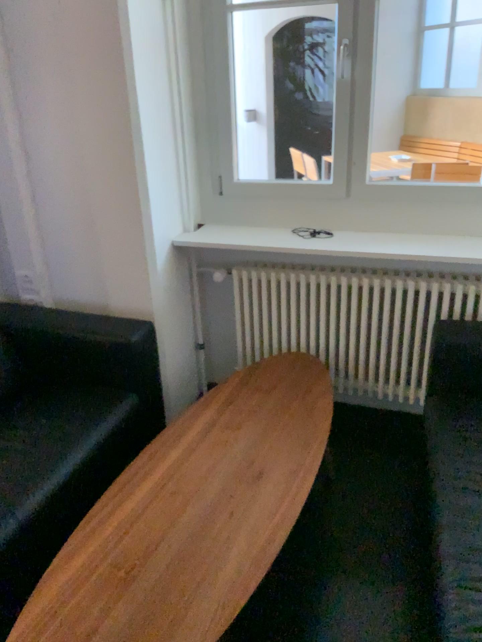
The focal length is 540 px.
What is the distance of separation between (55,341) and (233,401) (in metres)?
0.76

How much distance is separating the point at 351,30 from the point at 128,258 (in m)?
1.29

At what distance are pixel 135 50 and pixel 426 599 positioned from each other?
2134 millimetres

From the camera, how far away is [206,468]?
1.73 meters

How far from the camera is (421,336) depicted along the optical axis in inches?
94.3

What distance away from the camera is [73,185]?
2.26 metres

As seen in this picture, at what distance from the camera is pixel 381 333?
244cm

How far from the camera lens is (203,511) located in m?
1.55

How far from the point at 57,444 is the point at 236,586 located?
32.6 inches

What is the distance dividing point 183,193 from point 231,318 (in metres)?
0.66

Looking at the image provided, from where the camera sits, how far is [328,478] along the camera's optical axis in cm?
224

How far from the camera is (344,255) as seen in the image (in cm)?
226

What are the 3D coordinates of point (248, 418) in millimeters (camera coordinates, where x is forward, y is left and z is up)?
(1982, -32, -386)

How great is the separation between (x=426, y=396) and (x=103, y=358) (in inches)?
52.3

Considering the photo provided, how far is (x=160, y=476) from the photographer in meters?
1.70

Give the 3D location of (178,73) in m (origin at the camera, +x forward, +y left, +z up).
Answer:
(2.27, 0.26, 1.02)

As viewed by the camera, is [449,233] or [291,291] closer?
[449,233]

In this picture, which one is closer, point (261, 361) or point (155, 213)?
point (155, 213)

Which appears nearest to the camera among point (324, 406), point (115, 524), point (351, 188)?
point (115, 524)

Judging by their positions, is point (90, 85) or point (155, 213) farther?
point (155, 213)

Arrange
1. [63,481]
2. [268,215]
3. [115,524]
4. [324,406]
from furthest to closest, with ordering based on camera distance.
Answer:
[268,215] → [324,406] → [63,481] → [115,524]

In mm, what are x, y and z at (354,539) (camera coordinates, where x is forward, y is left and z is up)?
(1938, -410, -811)

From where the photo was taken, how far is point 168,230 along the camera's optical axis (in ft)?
7.73
